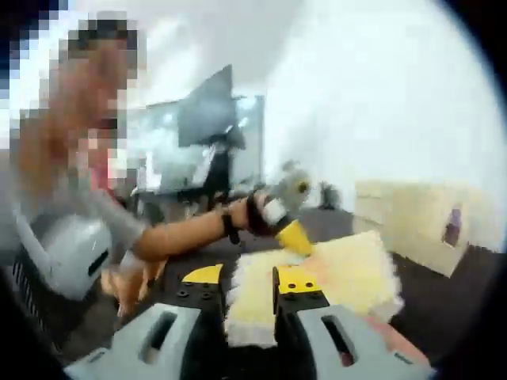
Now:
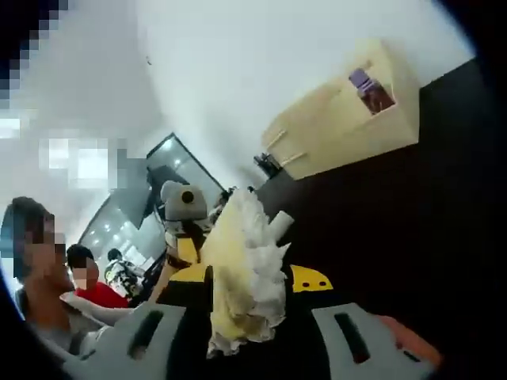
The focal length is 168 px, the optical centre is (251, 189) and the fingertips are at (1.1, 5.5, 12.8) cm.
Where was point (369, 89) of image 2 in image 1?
[455, 225]
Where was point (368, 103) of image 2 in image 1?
[448, 233]
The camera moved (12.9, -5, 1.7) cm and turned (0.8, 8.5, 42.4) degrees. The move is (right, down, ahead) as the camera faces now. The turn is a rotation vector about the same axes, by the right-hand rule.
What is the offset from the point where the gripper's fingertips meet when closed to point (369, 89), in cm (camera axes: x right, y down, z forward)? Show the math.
Match in image 1: (455, 225)
Lens distortion: too large to triangulate
Depth ~ 14.1 cm
Right of the camera ~ 14.6 cm
Down from the camera ~ -12.5 cm
From the fingertips = (right, down, depth) - fingertips = (14.6, -12.5, 14.1) - (1.1, 5.5, 12.8) = (13.5, -18.0, 1.3) cm
If I closed now, would that point be between the fingertips? no
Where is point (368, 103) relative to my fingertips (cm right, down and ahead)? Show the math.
Match in image 1: (448, 233)
Lens distortion: too large to triangulate
Depth ~ 15.8 cm
Right of the camera ~ 15.3 cm
Down from the camera ~ -11.3 cm
From the fingertips = (right, down, depth) - fingertips = (15.3, -11.3, 15.8) - (1.1, 5.5, 12.8) = (14.2, -16.8, 3.0) cm
If I closed now, would that point be between the fingertips? no
